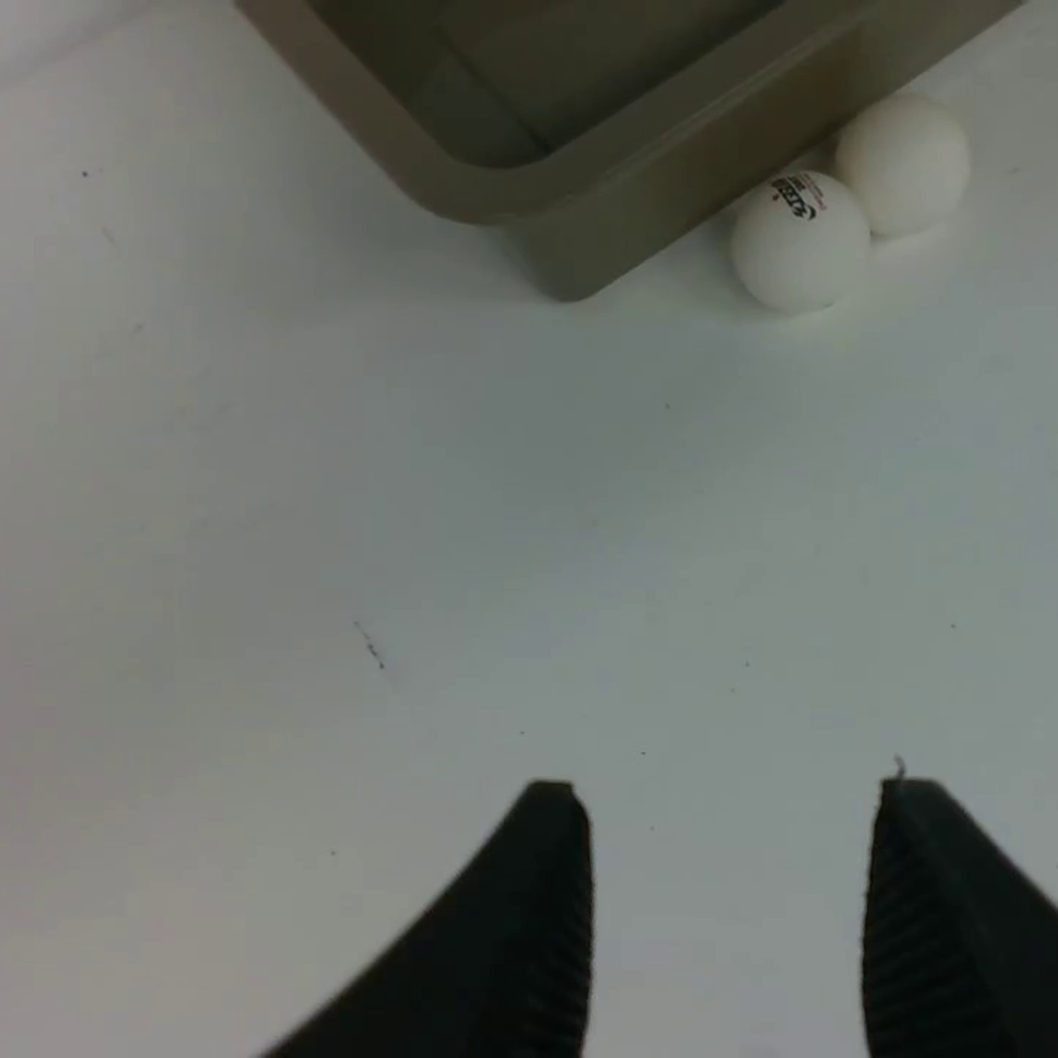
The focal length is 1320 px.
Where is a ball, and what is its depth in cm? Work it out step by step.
Position in the image: (904, 156)
Edges: (873, 106), (942, 219)
Apparent size = √((942 - 873)² + (219 - 106)²) = 132 px
Physical size ≈ 3.9 cm
Depth = focal length · physical size / apparent size = 1320 · 3.9 / 132 = 39.0 cm
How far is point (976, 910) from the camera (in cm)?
9.2
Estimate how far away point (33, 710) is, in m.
0.364
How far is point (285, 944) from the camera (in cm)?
33.3
